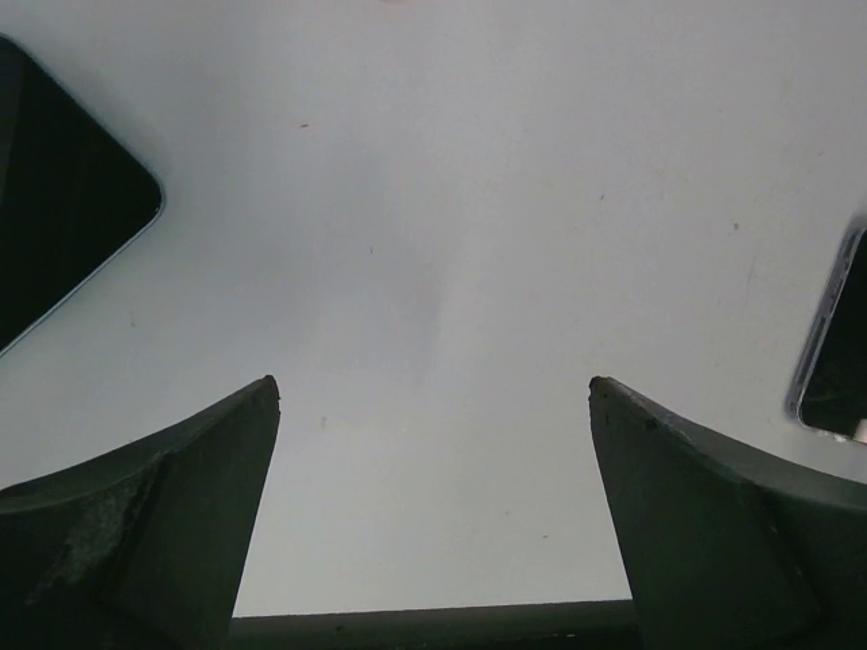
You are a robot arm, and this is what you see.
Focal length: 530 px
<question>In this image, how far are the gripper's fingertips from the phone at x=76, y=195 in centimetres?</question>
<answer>13.6 centimeters</answer>
